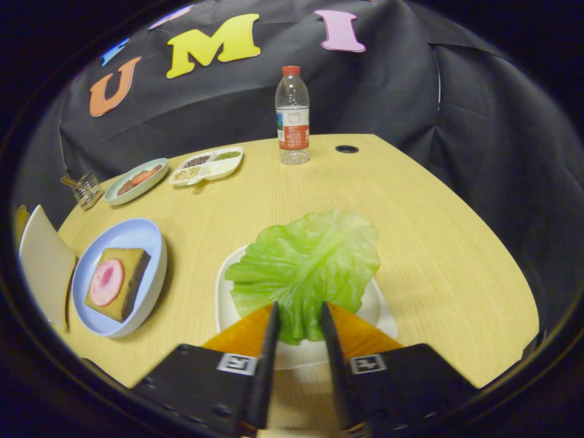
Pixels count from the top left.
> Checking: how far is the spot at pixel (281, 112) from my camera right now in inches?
Somewhere near 11.9 inches.
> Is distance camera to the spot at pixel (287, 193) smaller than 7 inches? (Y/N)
N.
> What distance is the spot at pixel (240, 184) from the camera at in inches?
I'd estimate 13.3 inches.
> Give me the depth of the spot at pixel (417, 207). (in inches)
Maybe 9.7 inches.
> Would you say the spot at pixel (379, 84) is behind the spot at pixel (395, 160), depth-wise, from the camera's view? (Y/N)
Y.
